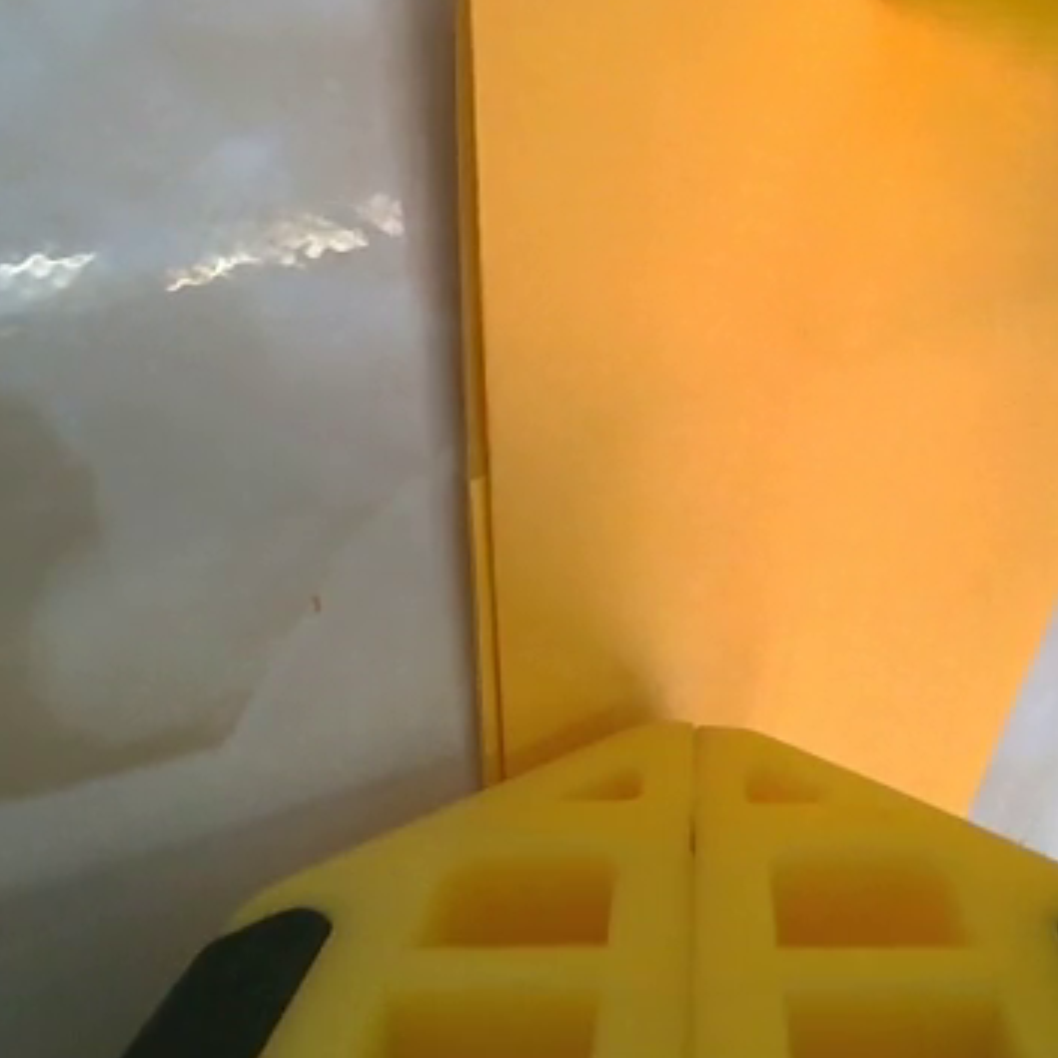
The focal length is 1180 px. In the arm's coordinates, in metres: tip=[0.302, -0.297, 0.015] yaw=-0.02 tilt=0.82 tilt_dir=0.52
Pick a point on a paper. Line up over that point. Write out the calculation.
Paper: pixel (795, 319)
Going straight down, the gripper lands at: (671, 776)
Error right in the image ≈ 0.013 m
Error up in the image ≈ 0.036 m
Image right, in the arm's axes = (cos(yaw), sin(yaw)) = (cos(-0.02), sin(-0.02)) = (1.000, -0.020)
Image up, in the arm's axes = (-sin(yaw), cos(yaw)) = (0.020, 1.000)
Move = error right × image right + error up × image up = 0.013 × (1.000, -0.020) + 0.036 × (0.020, 1.000) = (0.014, 0.036) m
New position = tip + move = (0.302, -0.297) + (0.014, 0.036) = (0.316, -0.261) m
Distance to move = √(0.014² + 0.036²) = 0.039 m
Lined up to begin with (within 0.02 m)? 0.039 ≥ 0.02, so no
